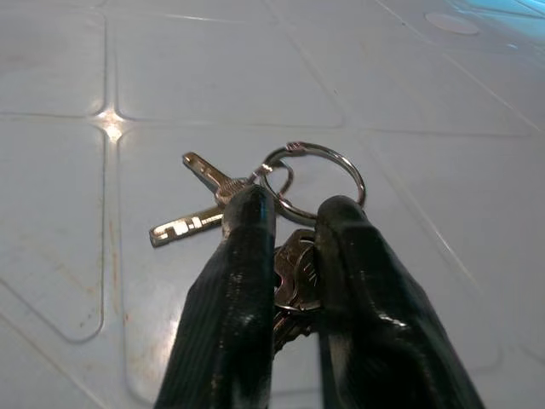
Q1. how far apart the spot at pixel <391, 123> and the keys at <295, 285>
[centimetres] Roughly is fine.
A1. 12

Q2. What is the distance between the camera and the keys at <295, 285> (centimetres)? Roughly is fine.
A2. 10

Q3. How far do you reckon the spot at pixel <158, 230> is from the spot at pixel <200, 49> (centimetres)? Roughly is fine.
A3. 13

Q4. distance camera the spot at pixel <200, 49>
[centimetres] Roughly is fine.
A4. 19

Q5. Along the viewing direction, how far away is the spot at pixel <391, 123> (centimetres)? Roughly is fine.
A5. 18

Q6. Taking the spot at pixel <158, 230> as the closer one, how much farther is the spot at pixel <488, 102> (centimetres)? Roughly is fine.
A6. 11

